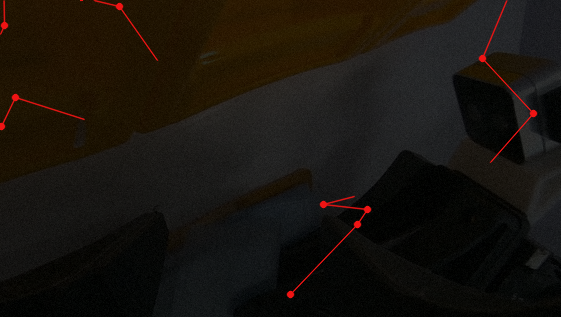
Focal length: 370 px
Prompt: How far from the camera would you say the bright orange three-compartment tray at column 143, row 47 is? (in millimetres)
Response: It's 70 mm away.

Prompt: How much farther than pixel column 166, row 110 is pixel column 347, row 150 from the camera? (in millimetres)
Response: My estimate is 155 mm.

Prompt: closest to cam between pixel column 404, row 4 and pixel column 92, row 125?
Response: Pixel column 92, row 125 is nearer.

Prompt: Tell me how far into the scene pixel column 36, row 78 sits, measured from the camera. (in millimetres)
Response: 79 mm from the camera.

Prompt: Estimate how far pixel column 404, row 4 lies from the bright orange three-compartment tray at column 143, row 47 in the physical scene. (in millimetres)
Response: Roughly 124 mm.

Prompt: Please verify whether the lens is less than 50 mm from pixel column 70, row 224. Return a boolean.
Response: False

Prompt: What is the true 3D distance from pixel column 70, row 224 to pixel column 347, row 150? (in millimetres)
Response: Around 180 mm, point to point.

